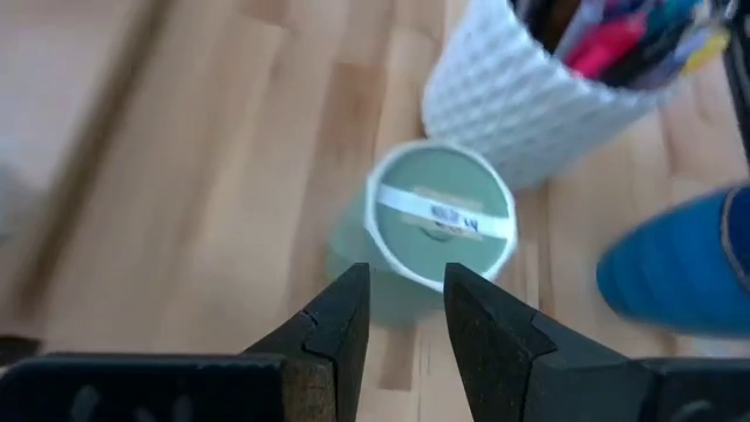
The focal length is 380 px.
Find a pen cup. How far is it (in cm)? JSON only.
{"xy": [509, 107], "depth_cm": 20.5}
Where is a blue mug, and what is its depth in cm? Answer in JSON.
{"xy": [673, 271], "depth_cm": 21.7}
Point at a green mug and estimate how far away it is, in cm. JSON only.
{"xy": [428, 218], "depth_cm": 17.0}
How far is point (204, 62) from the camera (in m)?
0.273
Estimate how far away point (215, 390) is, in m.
0.035
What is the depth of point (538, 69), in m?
0.178
